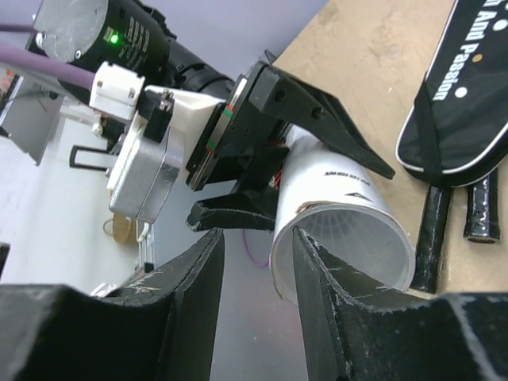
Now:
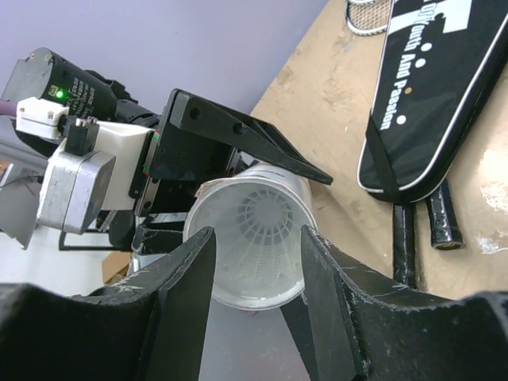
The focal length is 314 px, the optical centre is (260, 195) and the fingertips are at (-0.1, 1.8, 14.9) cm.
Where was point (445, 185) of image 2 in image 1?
[494, 175]
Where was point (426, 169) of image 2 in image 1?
[479, 156]
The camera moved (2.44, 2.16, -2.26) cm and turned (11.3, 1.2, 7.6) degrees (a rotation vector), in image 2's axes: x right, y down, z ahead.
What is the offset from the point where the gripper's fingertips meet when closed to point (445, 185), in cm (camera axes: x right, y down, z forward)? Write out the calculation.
Match in image 1: (494, 175)
Lens distortion: small
Without the rotation = (494, 175) rotated by (-11.3, -1.2, -7.6) degrees = (483, 207)
Disparity in x = 483 - 445 = 38 px
Pixels from centre = 483 - 260 = 223 px
Depth = (focal length * move right - pixels from centre * move ahead) / disparity = (314 * 2.44 - 223 * (-2.26)) / 38 = (766.16 - (-503.98)) / 38 = 1270.14 / 38 = 33.4 cm
Right of the camera: about 20.0 cm
Down from the camera: about -1.1 cm
From the fingertips = (right, down, depth) - fingertips = (20.0, -1.1, 33.4) - (-0.1, 1.8, 14.9) = (20.1, -2.9, 18.5) cm
Between the fingers? no
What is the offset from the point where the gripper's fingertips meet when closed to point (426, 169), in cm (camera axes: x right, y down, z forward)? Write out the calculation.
Match in image 1: (479, 156)
Lens distortion: small
Without the rotation = (479, 156) rotated by (-11.3, -1.2, -7.6) degrees = (464, 191)
Disparity in x = 464 - 426 = 38 px
Pixels from centre = 464 - 260 = 204 px
Depth = (focal length * move right - pixels from centre * move ahead) / disparity = (314 * 2.44 - 204 * (-2.26)) / 38 = (766.16 - (-461.04)) / 38 = 1227.2 / 38 = 32.3 cm
Right of the camera: about 17.3 cm
Down from the camera: about -2.7 cm
From the fingertips = (right, down, depth) - fingertips = (17.3, -2.7, 32.3) - (-0.1, 1.8, 14.9) = (17.4, -4.5, 17.4) cm
Between the fingers? no
